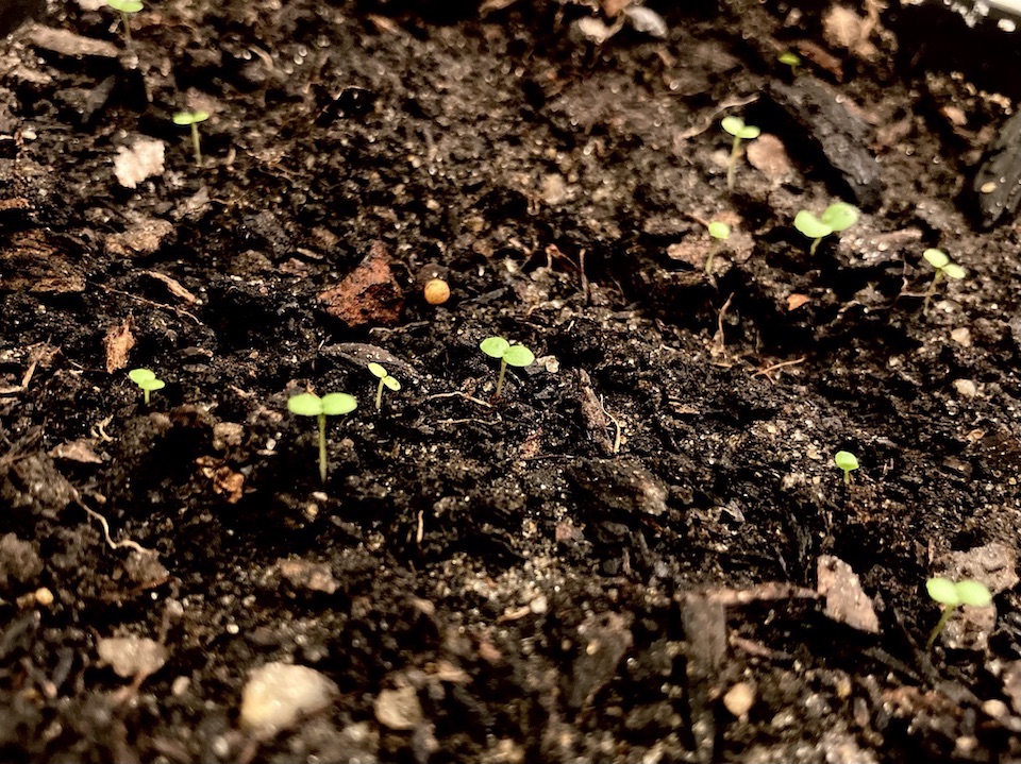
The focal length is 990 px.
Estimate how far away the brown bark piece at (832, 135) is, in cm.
15.1
